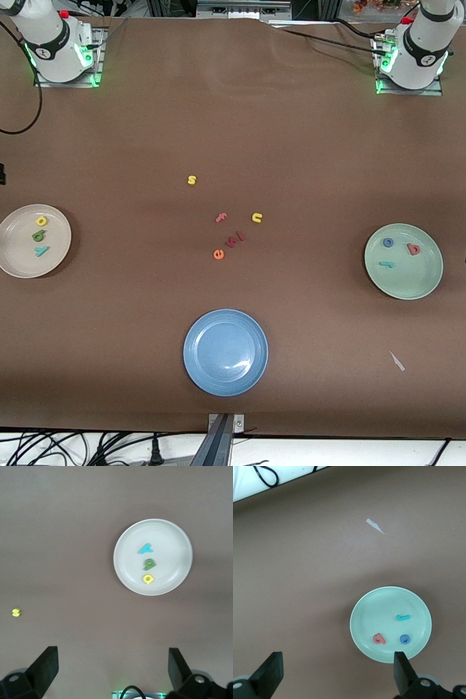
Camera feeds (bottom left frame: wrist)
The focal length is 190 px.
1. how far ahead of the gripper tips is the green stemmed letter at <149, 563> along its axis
34.6 cm.
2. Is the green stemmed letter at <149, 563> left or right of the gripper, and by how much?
Right by 7.2 cm.
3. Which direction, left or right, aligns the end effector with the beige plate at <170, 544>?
Right.
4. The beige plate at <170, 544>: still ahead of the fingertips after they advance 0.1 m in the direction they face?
Yes.
